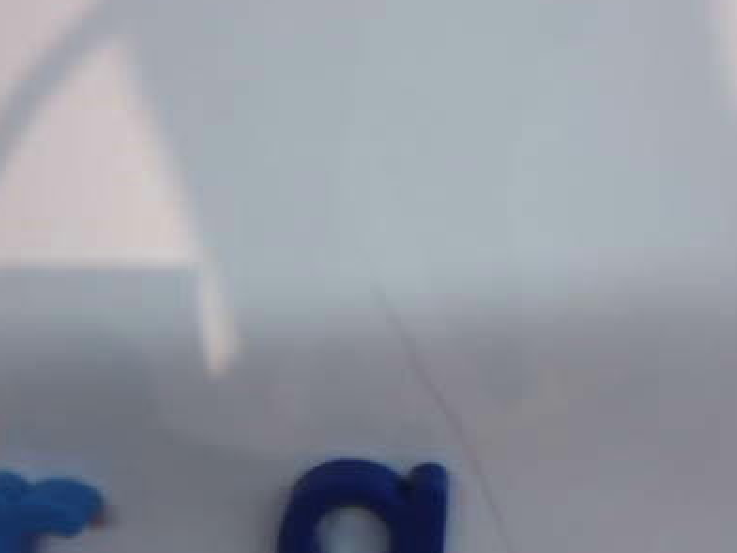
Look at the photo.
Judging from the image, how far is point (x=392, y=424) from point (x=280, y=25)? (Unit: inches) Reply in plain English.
It's about 2.1in.

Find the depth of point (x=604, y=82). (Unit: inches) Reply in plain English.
Estimated at 4.1in.

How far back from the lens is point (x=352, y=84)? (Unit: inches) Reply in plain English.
That's 4.2in.

